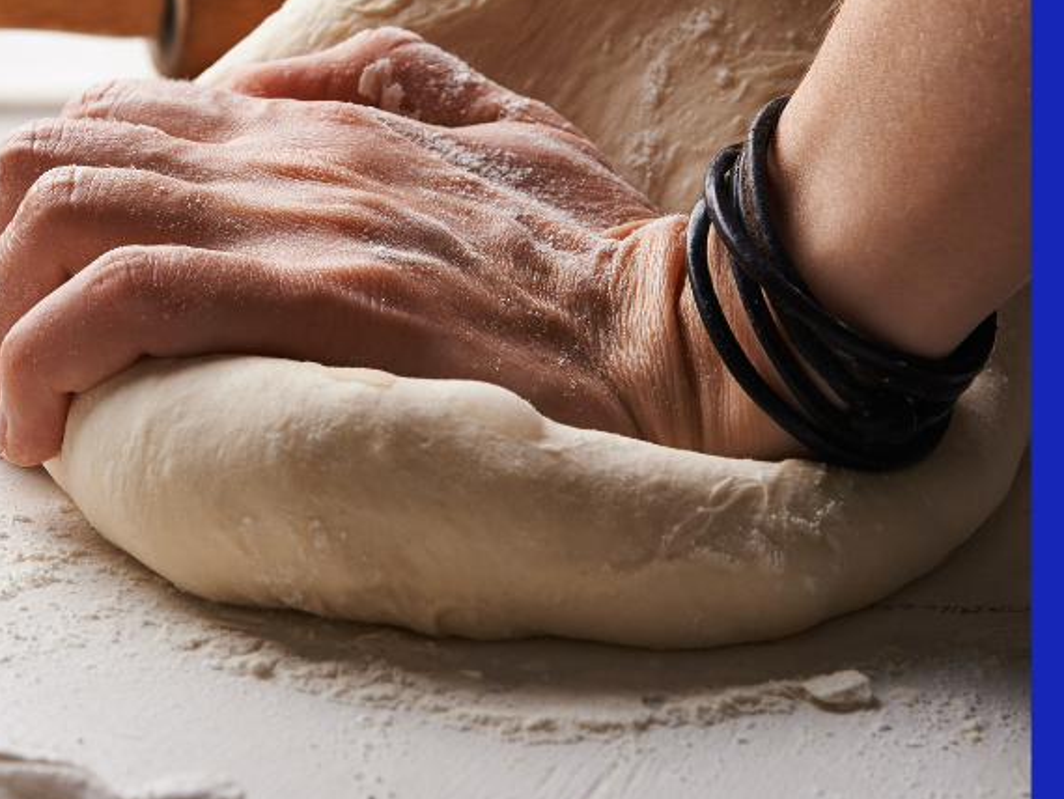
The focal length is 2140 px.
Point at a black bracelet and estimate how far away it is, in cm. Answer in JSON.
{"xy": [824, 346], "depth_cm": 44.8}
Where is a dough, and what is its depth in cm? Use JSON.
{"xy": [661, 58], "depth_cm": 57.8}
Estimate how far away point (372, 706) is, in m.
0.43
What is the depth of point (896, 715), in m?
0.43
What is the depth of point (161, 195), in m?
0.47
